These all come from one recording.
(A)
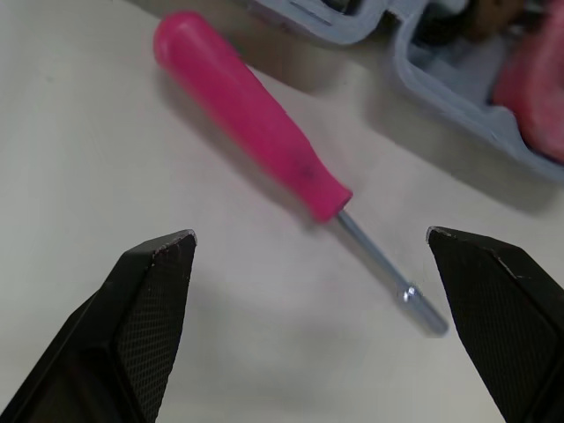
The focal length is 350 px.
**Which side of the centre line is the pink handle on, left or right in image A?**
left

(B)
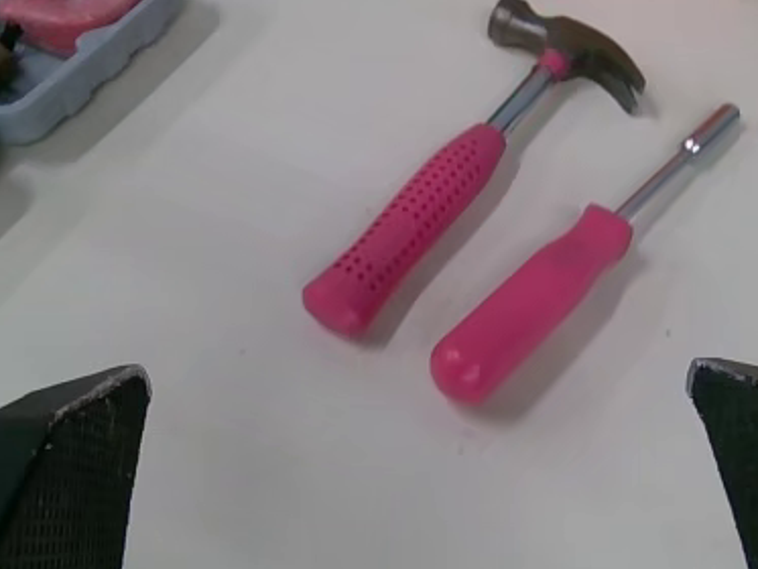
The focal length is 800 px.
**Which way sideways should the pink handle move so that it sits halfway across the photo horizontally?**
left

